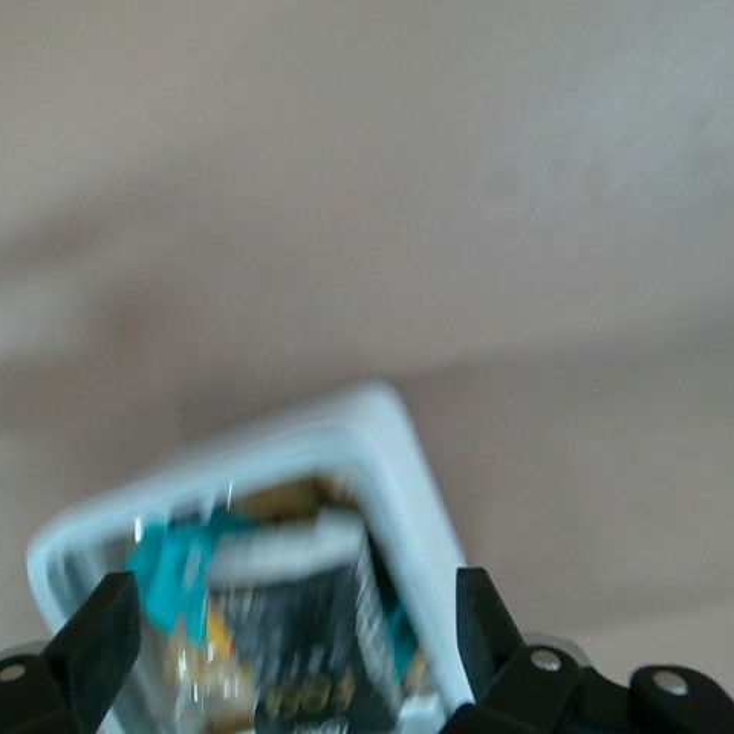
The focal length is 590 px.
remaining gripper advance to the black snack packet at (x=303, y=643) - 6.5 centimeters
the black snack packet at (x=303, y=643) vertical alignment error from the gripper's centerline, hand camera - down 5.8 centimeters
